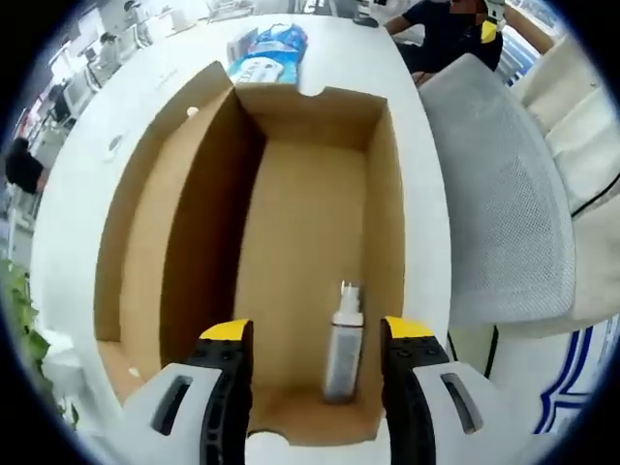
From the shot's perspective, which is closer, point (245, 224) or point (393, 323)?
point (393, 323)

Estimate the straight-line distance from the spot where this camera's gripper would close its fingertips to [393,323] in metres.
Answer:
0.052

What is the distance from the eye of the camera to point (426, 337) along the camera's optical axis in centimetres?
7.8

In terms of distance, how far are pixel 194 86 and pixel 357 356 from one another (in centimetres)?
31.6

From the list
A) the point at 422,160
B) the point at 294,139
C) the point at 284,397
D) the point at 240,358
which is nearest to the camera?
the point at 240,358

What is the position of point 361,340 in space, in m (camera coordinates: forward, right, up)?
(0.163, 0.040, -0.099)

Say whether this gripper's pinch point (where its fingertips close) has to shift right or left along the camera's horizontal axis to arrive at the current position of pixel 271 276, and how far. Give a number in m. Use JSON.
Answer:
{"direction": "left", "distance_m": 0.042}

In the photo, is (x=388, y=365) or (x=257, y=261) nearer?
(x=388, y=365)

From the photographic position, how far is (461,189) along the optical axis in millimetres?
251

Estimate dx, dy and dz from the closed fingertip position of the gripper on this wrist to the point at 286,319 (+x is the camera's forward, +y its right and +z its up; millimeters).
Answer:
(59, -28, -35)

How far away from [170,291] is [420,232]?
253 millimetres

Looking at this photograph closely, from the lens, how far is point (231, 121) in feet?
0.540

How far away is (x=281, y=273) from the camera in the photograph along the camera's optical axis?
19.5cm

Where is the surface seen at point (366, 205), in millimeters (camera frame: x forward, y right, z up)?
(218, 53, 27)

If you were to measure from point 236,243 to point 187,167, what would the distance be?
0.096 meters

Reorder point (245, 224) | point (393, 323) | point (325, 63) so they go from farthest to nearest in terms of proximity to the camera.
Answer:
point (325, 63)
point (245, 224)
point (393, 323)

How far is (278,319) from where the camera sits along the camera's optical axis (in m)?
0.183

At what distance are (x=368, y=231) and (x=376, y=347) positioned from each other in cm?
11.2

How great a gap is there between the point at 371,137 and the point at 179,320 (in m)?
0.255

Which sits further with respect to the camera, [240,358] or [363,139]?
[363,139]

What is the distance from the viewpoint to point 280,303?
18.7cm

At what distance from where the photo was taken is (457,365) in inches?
2.04

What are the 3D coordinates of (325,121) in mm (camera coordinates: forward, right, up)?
(197, 8, 117)

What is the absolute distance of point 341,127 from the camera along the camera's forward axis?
0.205 m

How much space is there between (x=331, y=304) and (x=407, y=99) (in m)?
0.363

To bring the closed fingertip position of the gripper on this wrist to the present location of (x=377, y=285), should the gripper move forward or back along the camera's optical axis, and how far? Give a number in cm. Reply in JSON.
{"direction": "forward", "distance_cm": 3.5}

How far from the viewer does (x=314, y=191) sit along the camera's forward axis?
0.222 metres
